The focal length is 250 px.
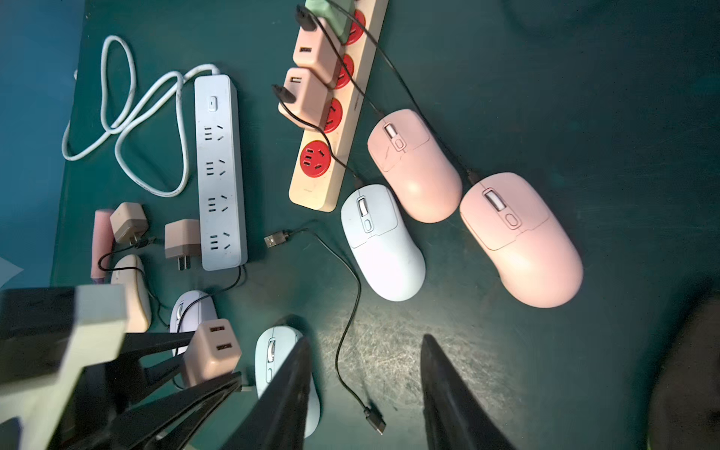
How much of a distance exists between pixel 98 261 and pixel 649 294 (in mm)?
675

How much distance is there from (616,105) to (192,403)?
39.2cm

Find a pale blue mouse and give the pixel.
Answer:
[384, 246]

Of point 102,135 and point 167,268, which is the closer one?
point 167,268

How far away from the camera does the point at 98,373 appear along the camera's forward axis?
0.16m

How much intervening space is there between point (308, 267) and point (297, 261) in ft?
0.05

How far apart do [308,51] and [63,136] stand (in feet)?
2.03

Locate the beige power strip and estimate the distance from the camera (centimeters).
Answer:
(339,117), 26.7 centimeters

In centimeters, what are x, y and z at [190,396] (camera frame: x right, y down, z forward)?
(-11.7, 11.9, 17.5)

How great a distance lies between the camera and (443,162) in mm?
228

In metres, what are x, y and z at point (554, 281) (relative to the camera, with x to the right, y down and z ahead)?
(0.150, 0.049, 0.194)

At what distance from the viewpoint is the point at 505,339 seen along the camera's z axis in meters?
0.22

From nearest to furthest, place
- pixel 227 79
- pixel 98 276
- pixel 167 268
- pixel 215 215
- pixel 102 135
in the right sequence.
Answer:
pixel 215 215 → pixel 227 79 → pixel 167 268 → pixel 98 276 → pixel 102 135

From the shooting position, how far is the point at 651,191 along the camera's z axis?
0.651 feet

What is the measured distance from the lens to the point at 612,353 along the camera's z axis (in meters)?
0.20

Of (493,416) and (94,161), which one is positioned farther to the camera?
(94,161)

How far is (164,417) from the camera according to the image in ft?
0.53

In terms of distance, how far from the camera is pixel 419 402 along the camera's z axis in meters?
0.24

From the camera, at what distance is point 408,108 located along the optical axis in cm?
27.1
